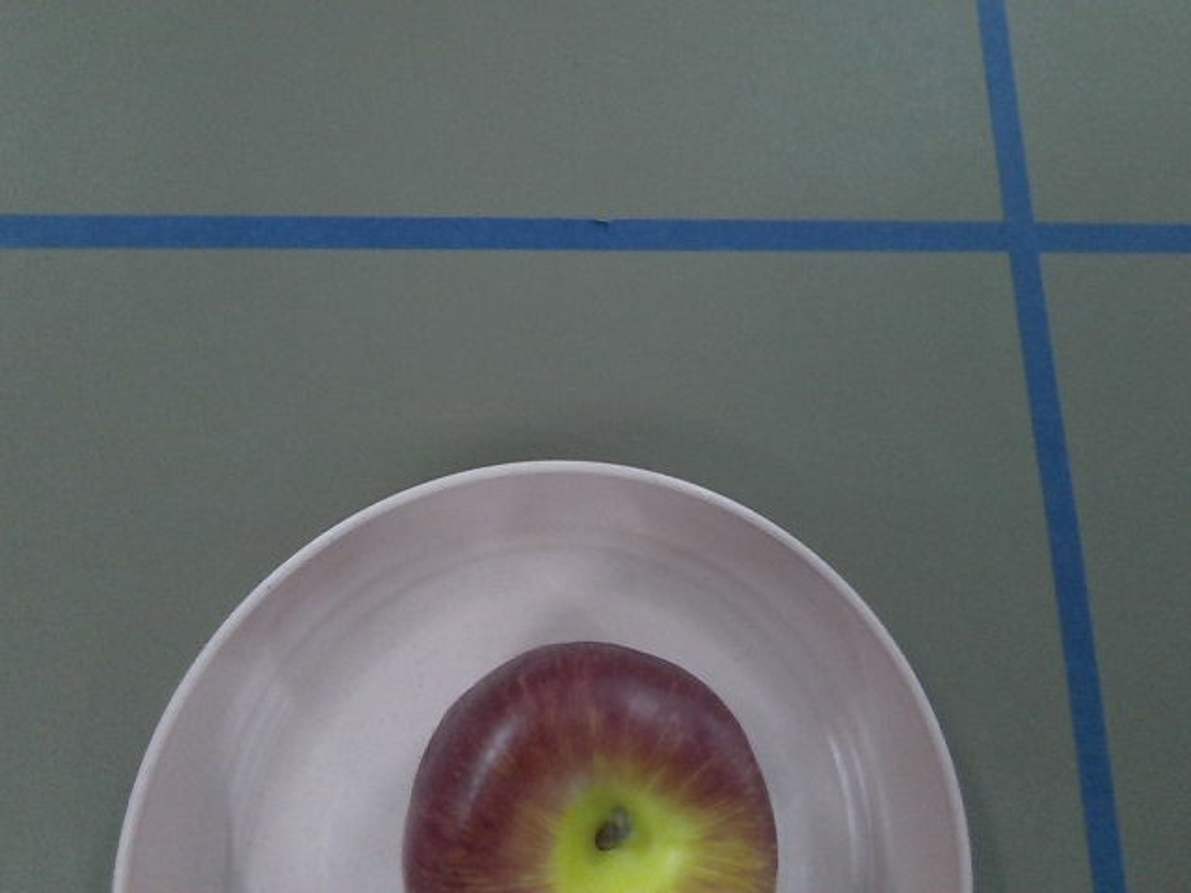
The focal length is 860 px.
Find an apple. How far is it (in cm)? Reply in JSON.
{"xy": [588, 771], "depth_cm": 16.4}
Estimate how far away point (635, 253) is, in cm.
25.8
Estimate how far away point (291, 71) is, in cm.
25.5
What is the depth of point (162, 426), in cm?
23.5
